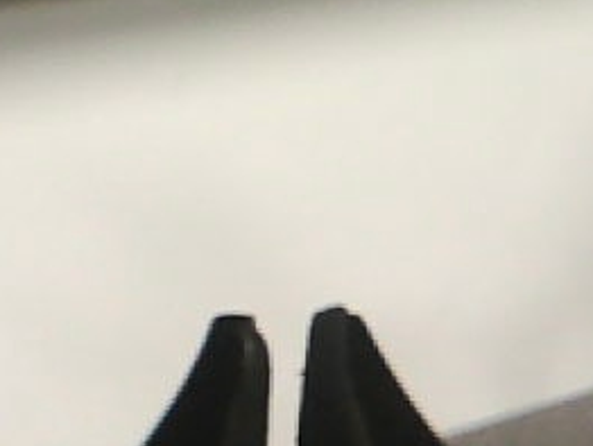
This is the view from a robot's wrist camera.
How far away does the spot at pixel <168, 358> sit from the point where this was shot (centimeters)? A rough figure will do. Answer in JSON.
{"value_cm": 54}
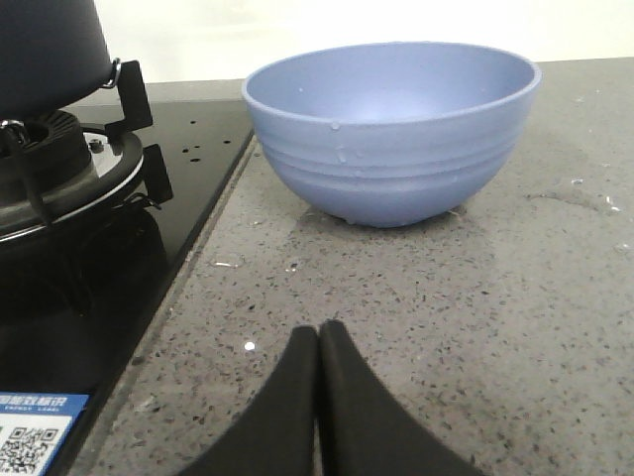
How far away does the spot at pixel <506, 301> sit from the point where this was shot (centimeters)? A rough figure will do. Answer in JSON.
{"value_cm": 20}
